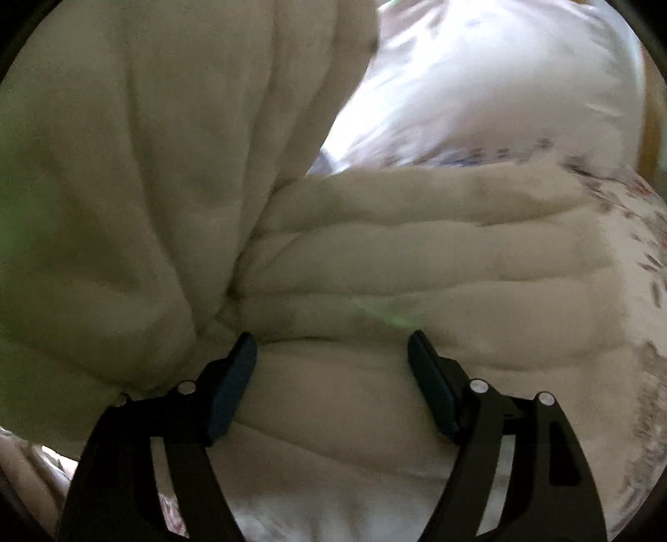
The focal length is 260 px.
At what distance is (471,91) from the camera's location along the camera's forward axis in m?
0.202

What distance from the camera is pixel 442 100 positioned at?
224mm

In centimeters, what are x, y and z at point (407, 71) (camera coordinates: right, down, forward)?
(8.9, -23.5, 22.2)

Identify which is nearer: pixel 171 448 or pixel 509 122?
pixel 171 448

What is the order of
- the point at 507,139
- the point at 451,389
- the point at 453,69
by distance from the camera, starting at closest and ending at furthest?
the point at 451,389
the point at 453,69
the point at 507,139

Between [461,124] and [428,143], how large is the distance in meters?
0.049

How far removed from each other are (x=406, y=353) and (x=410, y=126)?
0.871ft

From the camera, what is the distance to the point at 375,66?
0.234 metres

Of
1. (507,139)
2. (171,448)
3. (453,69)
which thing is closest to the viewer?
(171,448)

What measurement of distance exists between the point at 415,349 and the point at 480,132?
0.276 meters

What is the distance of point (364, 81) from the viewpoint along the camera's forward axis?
24.7 centimetres

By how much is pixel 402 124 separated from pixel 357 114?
58 millimetres

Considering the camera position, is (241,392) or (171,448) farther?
(241,392)

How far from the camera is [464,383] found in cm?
7.1

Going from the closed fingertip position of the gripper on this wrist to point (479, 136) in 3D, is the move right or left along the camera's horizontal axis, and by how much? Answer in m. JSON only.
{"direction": "right", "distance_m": 0.172}

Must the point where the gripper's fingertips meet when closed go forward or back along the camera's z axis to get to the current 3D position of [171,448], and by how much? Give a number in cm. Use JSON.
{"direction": "back", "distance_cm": 8.8}

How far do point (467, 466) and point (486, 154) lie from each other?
0.323m

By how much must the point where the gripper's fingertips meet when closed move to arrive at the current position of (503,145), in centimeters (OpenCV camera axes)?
(20.7, -19.0, 10.2)

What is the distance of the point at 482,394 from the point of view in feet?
0.205

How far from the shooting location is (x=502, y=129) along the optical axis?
0.216 metres

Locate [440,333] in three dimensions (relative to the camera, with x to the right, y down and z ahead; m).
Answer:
(0.046, 0.026, 0.100)

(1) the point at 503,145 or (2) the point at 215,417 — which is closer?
(2) the point at 215,417

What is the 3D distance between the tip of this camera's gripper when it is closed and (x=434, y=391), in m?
0.064

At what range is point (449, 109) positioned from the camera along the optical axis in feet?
0.743

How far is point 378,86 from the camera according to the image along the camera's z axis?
24.5 centimetres

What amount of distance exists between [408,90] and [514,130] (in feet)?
0.446

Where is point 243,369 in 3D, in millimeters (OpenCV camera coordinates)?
(-33, 36, 87)
